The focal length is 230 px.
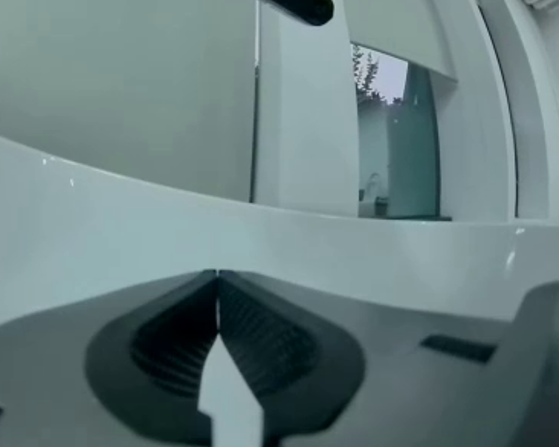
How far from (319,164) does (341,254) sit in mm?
190

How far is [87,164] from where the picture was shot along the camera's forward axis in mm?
450

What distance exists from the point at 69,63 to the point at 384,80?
1.249m

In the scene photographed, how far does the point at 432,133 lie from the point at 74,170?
58.03 inches

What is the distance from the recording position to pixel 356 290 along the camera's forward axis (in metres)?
0.525

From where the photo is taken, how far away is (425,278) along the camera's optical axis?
610 mm

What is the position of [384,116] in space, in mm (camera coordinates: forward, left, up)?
(987, -507, 463)

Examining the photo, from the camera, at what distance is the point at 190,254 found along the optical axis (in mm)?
390

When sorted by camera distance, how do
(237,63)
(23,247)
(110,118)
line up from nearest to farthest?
(23,247) → (110,118) → (237,63)

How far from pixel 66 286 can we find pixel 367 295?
24.07 inches

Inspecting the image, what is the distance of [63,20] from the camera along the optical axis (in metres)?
0.318

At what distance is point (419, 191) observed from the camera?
111.7 centimetres

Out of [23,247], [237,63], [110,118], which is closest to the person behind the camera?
[23,247]

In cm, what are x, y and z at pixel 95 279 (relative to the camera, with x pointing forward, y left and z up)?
(33.8, 31.5, -12.2)

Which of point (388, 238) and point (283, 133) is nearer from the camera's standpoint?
point (283, 133)

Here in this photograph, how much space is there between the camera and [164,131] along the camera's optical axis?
51.2cm

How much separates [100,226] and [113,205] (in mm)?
46

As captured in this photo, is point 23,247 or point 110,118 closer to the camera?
point 23,247

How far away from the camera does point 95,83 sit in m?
0.414

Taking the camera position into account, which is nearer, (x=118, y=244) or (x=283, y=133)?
(x=118, y=244)

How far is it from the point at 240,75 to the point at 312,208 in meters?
0.427

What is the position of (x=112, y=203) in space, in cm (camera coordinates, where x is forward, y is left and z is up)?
(32.9, 28.1, 2.0)

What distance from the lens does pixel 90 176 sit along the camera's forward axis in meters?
0.307
